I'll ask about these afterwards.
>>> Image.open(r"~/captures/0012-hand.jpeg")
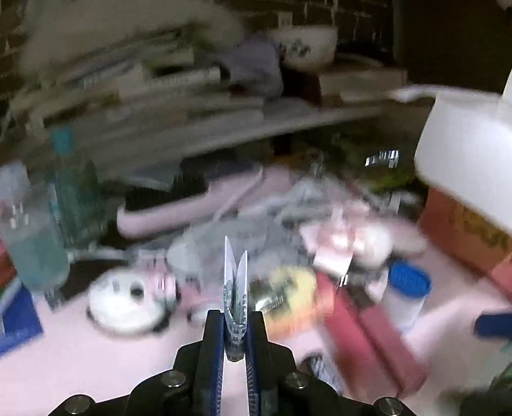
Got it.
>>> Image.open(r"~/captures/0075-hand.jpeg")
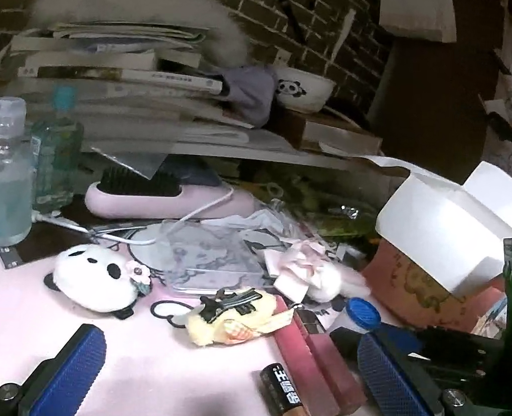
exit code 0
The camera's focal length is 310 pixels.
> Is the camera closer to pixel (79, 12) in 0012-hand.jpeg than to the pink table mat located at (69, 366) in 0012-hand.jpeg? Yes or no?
No
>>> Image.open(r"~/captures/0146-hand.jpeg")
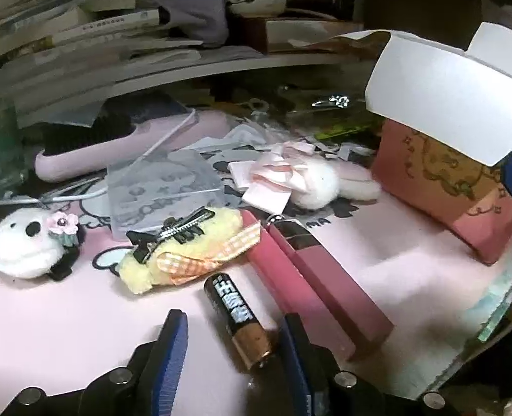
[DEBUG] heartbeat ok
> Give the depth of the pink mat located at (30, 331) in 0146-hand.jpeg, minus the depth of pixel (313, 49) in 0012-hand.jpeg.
-10.8 in
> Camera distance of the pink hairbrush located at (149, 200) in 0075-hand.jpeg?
Approximately 10.7 in
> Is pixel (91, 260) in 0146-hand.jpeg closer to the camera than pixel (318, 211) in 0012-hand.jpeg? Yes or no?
Yes
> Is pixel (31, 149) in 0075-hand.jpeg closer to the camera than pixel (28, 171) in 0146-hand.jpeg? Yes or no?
Yes
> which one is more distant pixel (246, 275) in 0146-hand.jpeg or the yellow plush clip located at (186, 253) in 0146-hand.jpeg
Pixel (246, 275) in 0146-hand.jpeg
